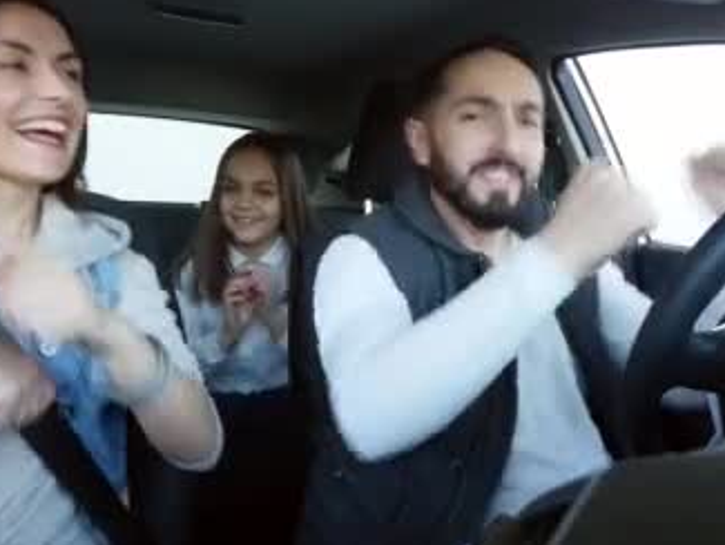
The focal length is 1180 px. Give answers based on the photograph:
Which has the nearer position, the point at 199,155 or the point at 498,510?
the point at 498,510

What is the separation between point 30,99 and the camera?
4.67 ft

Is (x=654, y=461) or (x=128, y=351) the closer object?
(x=654, y=461)

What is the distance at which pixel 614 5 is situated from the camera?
212cm

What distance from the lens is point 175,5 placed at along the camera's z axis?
2.43 metres

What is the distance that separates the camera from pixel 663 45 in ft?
7.26

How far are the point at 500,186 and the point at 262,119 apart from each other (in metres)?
1.49

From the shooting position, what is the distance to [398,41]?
2494 mm

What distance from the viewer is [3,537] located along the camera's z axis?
1348 millimetres

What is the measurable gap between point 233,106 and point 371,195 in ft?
3.67

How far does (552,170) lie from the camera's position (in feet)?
8.47

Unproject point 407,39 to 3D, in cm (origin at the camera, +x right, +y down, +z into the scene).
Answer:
(9, -49, 247)

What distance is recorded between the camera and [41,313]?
3.92ft

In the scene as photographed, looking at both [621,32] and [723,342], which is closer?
[723,342]

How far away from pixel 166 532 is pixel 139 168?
5.44ft

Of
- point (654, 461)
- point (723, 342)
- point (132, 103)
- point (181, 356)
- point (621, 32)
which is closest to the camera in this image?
point (654, 461)

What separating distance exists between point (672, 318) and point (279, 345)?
1.56 m

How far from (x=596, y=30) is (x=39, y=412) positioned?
149 centimetres

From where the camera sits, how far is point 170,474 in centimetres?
157

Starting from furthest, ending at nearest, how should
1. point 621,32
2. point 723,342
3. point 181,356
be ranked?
point 621,32 > point 181,356 > point 723,342

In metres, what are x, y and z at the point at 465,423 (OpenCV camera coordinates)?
(0.13, 0.19, 1.50)

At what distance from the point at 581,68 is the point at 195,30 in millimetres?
850

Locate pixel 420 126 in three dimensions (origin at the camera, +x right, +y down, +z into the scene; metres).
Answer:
(0.09, -0.22, 1.79)
